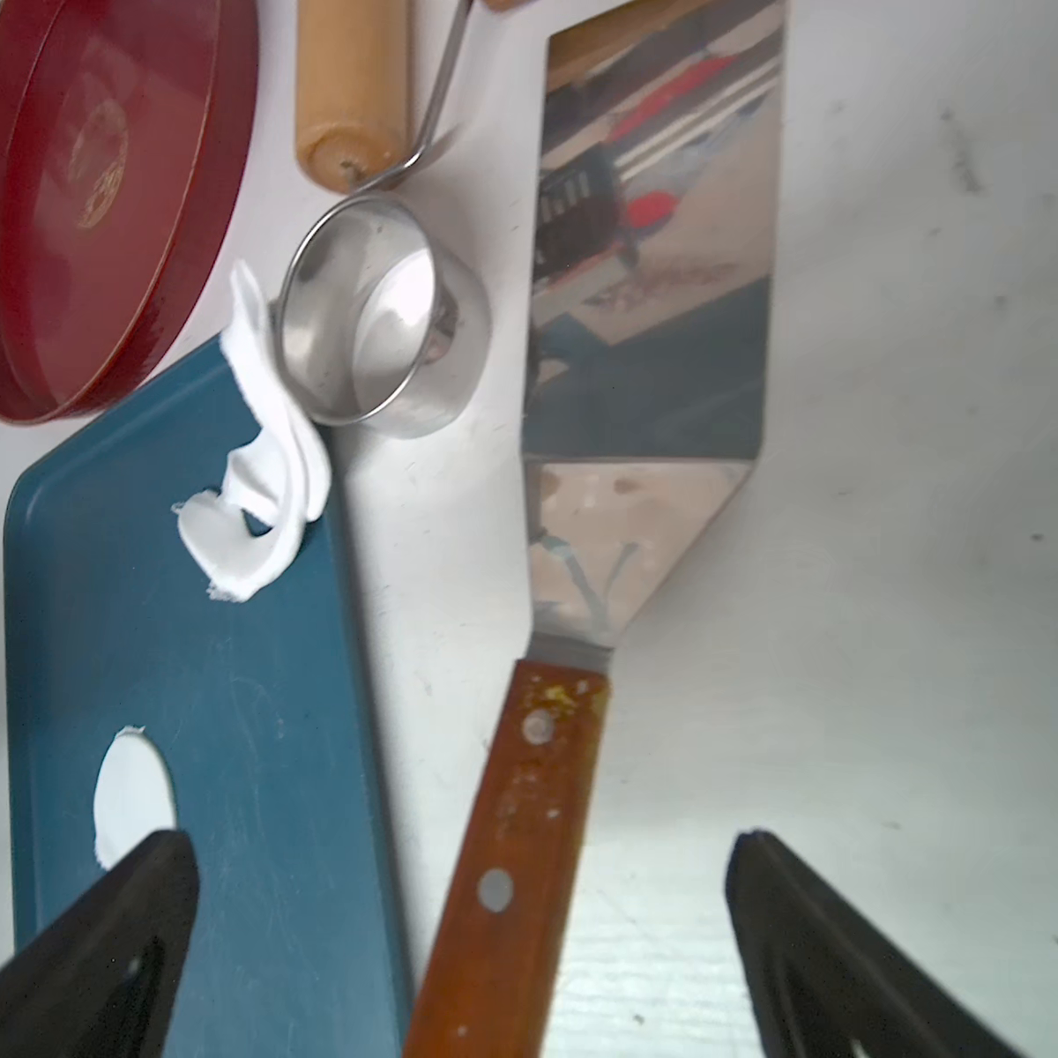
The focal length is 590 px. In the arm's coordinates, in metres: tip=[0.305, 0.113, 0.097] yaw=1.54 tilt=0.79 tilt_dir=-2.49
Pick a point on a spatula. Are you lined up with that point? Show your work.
Spatula: at (556, 698)
Going straight down, the gripper lands at: (543, 806)
Error right in the picture ≈ -0.001 m
Error up in the picture ≈ 0.019 m
Picture right, in the arm's axes = (cos(yaw), sin(yaw)) = (cos(1.54), sin(1.54)) = (0.031, 1.000)
Picture up, in the arm's axes = (-sin(yaw), cos(yaw)) = (-1.000, 0.031)
Move = error right × picture right + error up × picture up = -0.001 × (0.031, 1.000) + 0.019 × (-1.000, 0.031) = (-0.019, 0.000) m
New position = tip + move = (0.305, 0.113) + (-0.019, 0.000) = (0.286, 0.113) m
Length of the move = √((-0.019)² + 0.000²) = 0.019 m
Lined up (within 0.02 m)? 0.019 < 0.02, so yes
